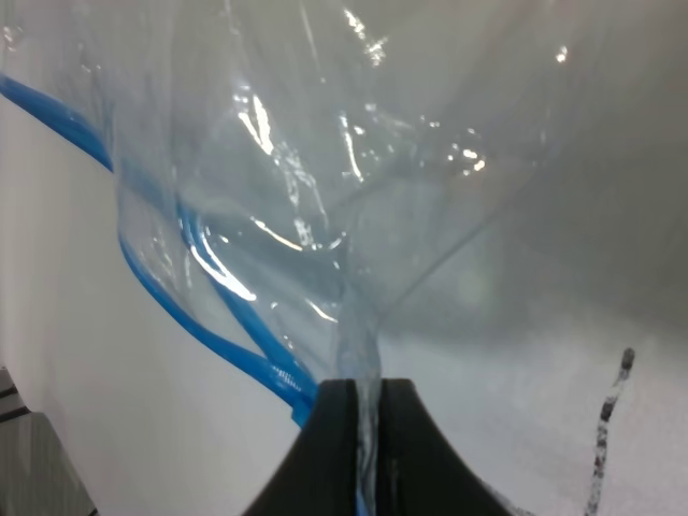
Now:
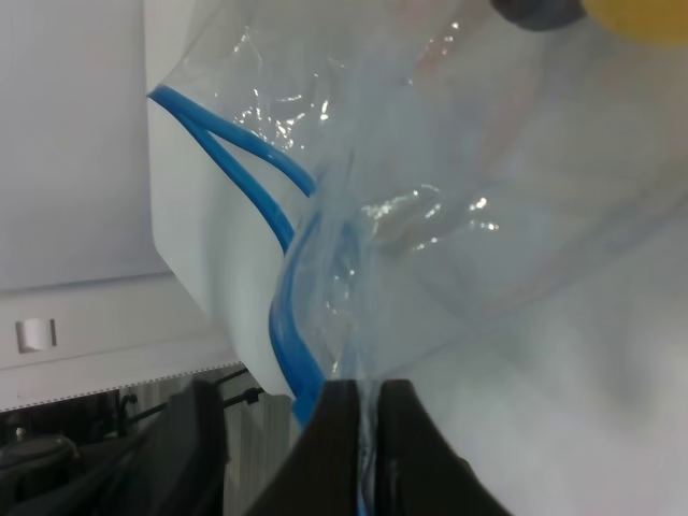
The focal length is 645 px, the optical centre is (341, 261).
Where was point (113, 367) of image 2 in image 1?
out of view
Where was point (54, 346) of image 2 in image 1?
out of view
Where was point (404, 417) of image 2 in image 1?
on the gripper
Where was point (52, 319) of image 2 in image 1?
out of view
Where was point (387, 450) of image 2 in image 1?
on the gripper
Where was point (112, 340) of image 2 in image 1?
out of view
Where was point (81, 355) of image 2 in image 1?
out of view
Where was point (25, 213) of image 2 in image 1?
out of view
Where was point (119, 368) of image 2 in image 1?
out of view
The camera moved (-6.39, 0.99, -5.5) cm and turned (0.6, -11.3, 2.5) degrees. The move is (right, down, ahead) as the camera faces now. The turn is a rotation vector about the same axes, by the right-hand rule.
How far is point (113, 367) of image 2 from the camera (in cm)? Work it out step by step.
Same point in image 1: out of view, so can't triangulate
Estimated depth ≈ 150.4 cm
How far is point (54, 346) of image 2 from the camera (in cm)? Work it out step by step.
Same point in image 1: out of view, so can't triangulate
Estimated depth ≈ 148.3 cm
